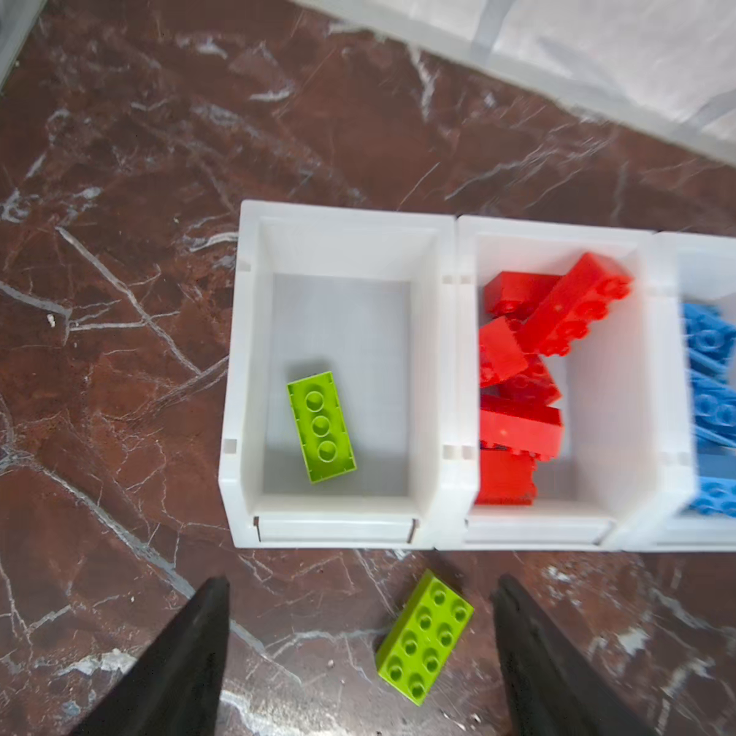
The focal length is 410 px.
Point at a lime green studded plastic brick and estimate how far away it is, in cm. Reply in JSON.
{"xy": [433, 619], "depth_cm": 25.8}
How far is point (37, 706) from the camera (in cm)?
25.0
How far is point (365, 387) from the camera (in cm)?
29.3
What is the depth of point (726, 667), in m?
0.29
